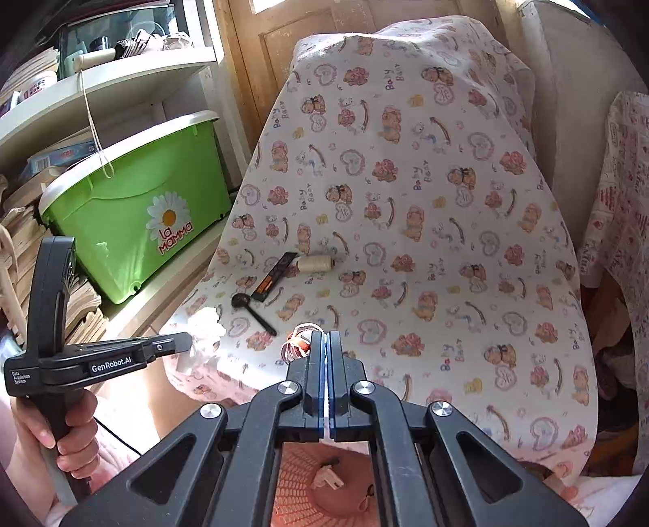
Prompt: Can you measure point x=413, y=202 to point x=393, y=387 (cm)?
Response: 22.6 cm

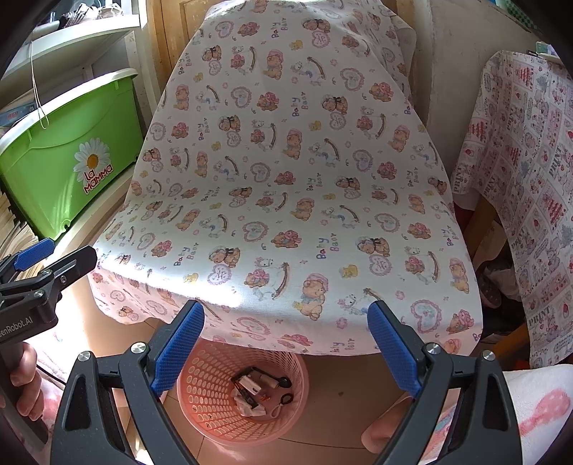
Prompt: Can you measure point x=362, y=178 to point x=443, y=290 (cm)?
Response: 21.4 cm

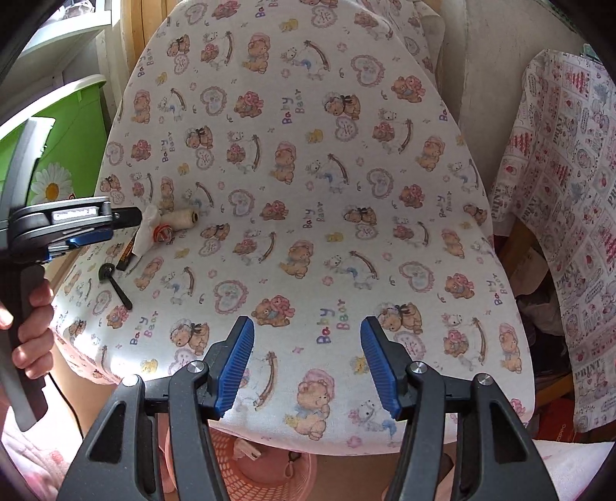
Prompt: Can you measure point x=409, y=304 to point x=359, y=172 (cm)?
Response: 15.8 cm

